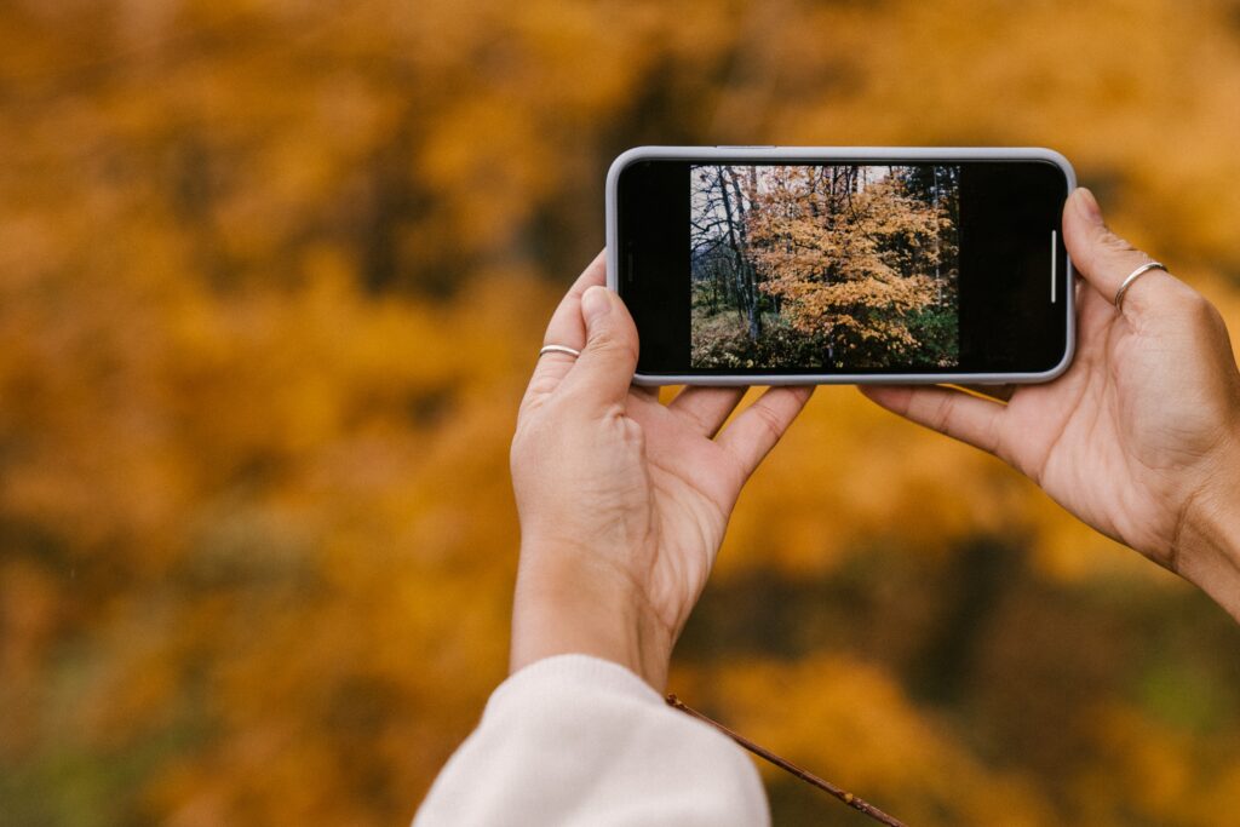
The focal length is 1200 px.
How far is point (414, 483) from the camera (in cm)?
51.4
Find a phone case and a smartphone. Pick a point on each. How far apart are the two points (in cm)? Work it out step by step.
Phone case: at (840, 158), depth ≈ 38.4 cm
Smartphone: at (840, 262), depth ≈ 38.9 cm
Offset in the image plane ≈ 3.3 cm
Depth offset = 38.9 − 38.4 = 0.5 cm
Straight-line distance = √(offset in the image plane² + depth offset²) = √(3.3² + 0.5²) = 3.3 cm
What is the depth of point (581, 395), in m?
0.355
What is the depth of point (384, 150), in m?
0.527
